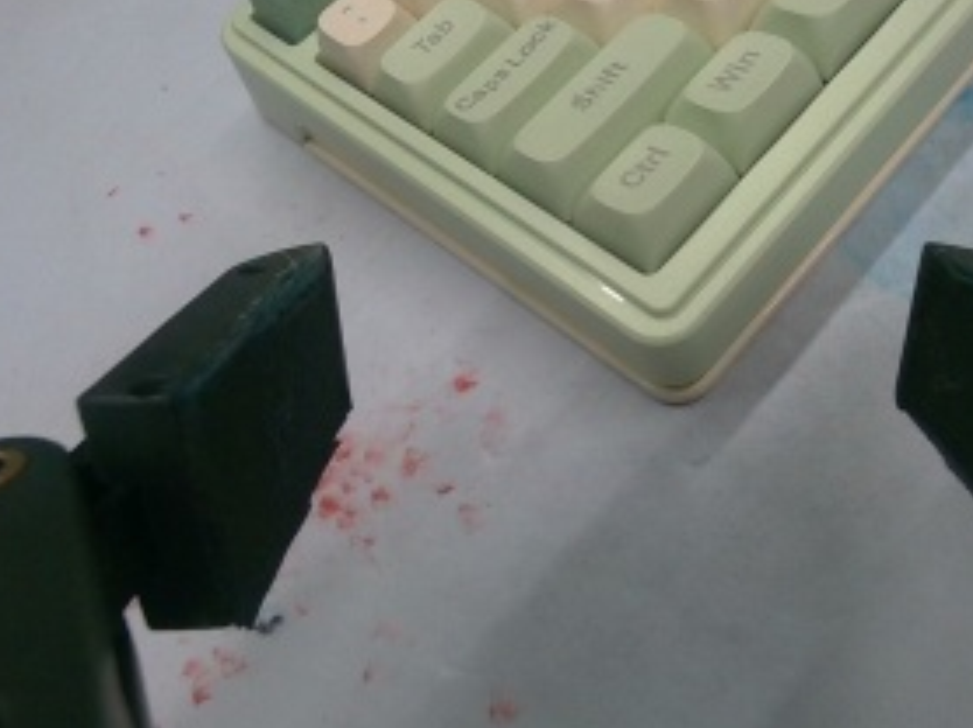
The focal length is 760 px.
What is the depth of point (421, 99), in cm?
14.4
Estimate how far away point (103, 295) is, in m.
0.189
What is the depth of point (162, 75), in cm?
23.0
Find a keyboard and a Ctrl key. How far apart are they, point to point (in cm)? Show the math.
Keyboard: at (628, 99), depth ≈ 12.8 cm
Ctrl key: at (663, 183), depth ≈ 11.8 cm
Offset across the image ≈ 1.7 cm
Depth offset = 12.8 − 11.8 = 1.0 cm
Straight-line distance = √(offset across the image² + depth offset²) = √(1.7² + 1.0²) = 2.0 cm
